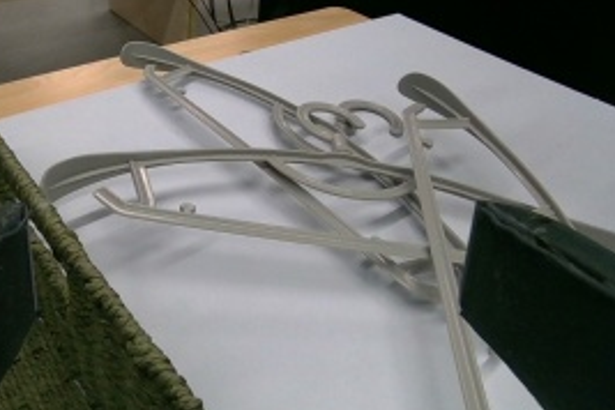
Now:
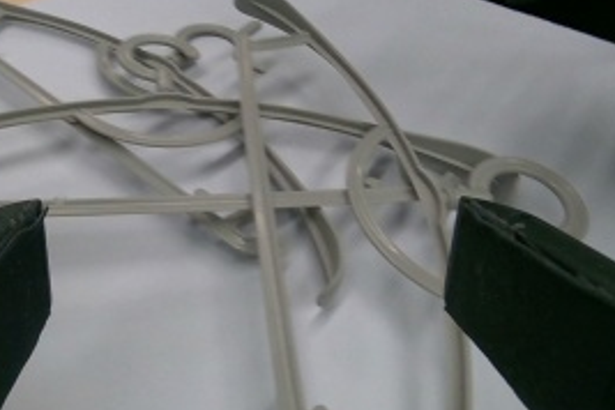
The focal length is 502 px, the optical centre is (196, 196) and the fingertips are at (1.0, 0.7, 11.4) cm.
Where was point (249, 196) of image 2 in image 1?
[428, 248]
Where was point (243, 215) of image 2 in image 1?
[417, 263]
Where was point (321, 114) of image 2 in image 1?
[480, 190]
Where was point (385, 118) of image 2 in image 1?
[547, 201]
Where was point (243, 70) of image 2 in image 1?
[413, 142]
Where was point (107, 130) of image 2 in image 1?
[295, 175]
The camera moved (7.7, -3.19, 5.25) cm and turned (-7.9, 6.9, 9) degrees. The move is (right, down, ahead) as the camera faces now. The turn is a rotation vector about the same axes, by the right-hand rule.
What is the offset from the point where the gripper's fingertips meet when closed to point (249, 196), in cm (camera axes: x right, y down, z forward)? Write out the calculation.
Same point in image 1: (428, 248)
Lens distortion: small
With the camera's turn undone = (428, 248) rotated by (7.9, -6.9, -9) degrees = (358, 147)
Disparity in x = 358 - 249 = 109 px
Pixels from centre = 358 - 196 = 162 px
Depth = (focal length * move right - pixels from centre * move ahead) / disparity = (502 * 7.7 - 162 * 5.25) / 109 = (3865.4 - 850.5) / 109 = 3014.9 / 109 = 27.7 cm
Right of the camera = (x - centre x) * depth / focal length = (249 - 196) * 27.7 / 502 = 2.9 cm
Down from the camera = (y - centre y) * depth / focal length = (196 - 196) * 27.7 / 502 = 0.0 cm
From the fingertips = (right, down, depth) - fingertips = (2.9, 0.0, 27.7) - (1.0, 0.7, 11.4) = (1.9, -0.7, 16.3) cm
Would the fingertips close on that exact spot? no
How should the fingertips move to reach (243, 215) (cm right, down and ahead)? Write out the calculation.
Same point in image 1: (417, 263)
Lens distortion: small
With the camera's turn undone = (417, 263) rotated by (7.9, -6.9, -9) degrees = (350, 163)
Disparity in x = 350 - 243 = 107 px
Pixels from centre = 350 - 196 = 154 px
Depth = (focal length * move right - pixels from centre * move ahead) / disparity = (502 * 7.7 - 154 * 5.25) / 107 = (3865.4 - 808.5) / 107 = 3056.9 / 107 = 28.6 cm
Right of the camera = (x - centre x) * depth / focal length = (243 - 196) * 28.6 / 502 = 2.7 cm
Down from the camera = (y - centre y) * depth / focal length = (215 - 196) * 28.6 / 502 = 1.1 cm
From the fingertips = (right, down, depth) - fingertips = (2.7, 1.1, 28.6) - (1.0, 0.7, 11.4) = (1.7, 0.4, 17.2) cm
Would the fingertips close on that exact spot? no
